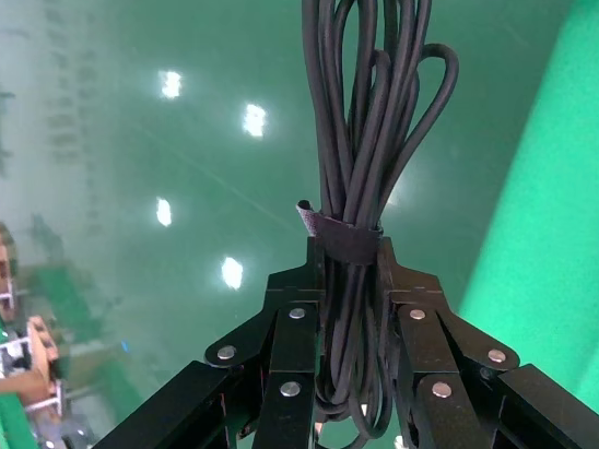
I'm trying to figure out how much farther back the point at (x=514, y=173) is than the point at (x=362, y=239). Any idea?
9.5 in.
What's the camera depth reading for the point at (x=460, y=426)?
3.3 in.
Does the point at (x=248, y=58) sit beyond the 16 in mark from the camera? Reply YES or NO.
YES.
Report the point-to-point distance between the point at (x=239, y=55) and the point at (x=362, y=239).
21.6 in.
